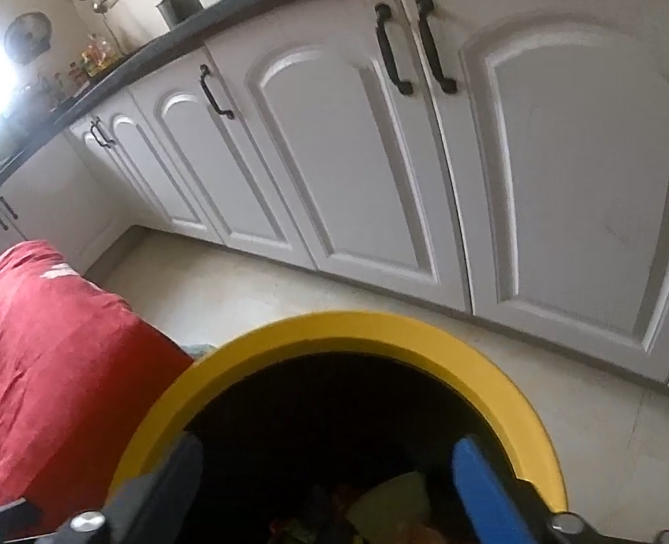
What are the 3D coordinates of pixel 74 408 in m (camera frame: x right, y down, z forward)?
(-0.177, 0.085, 0.221)

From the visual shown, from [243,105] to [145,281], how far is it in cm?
102.1

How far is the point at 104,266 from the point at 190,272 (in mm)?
612

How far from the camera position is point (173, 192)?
46.53 inches

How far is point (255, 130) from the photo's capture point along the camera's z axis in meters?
0.733

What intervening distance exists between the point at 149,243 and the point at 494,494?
1840mm

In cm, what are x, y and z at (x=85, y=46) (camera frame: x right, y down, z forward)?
(-134.4, -132.7, 168.2)

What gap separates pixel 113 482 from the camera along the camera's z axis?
0.703 ft

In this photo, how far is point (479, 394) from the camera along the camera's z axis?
194mm

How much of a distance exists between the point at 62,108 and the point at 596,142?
2.094 m

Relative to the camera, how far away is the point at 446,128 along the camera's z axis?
1.611 ft

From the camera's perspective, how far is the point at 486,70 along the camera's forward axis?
39.3 centimetres

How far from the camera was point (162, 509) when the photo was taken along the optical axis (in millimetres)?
75

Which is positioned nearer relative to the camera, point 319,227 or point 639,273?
point 639,273

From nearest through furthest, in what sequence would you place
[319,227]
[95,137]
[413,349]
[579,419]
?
[413,349] → [579,419] → [319,227] → [95,137]

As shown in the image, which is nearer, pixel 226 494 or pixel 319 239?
pixel 226 494

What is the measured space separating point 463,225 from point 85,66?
78.95 inches

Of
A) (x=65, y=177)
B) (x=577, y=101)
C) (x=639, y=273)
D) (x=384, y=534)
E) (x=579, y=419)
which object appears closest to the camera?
(x=384, y=534)

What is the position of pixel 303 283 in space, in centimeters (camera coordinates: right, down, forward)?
(-8.3, 3.2, 110.5)

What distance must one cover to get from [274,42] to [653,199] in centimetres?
54.8

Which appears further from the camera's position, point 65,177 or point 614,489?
point 65,177

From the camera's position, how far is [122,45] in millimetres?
1702

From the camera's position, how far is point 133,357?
0.255 metres
